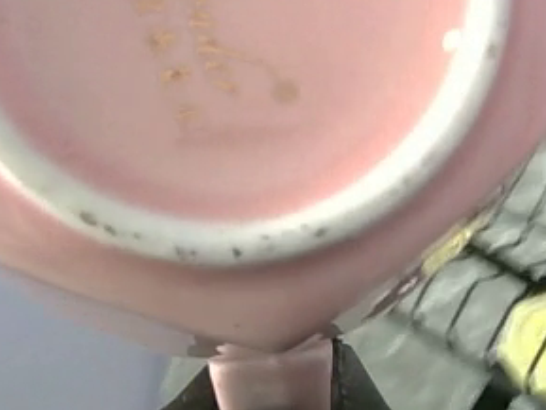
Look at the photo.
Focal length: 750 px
<question>I'm trying to figure out if the spot at <518, 401> or the spot at <121, 84> is closer to the camera. Which?</question>
<answer>spot at <121, 84></answer>
<question>distance from the spot at <501, 161> to the spot at <91, 34>? [centimetres]</question>
<answer>4.8</answer>
<question>How far does the camera sit from the spot at <33, 108>? [centimetres]</question>
<answer>7.9</answer>
<question>How far is the spot at <97, 161> from where the picture was taken? [centimetres]</question>
<answer>7.9</answer>
<question>Distance from the spot at <518, 401> to the spot at <121, 84>? [centimetres]</question>
<answer>51.8</answer>
<question>How far away does the spot at <501, 161> sit from the point where this was shot? [centimetres]</question>
<answer>8.7</answer>
<question>Tell me the distance from the camera to the spot at <365, 305>. [centimetres]</question>
<answer>9.0</answer>
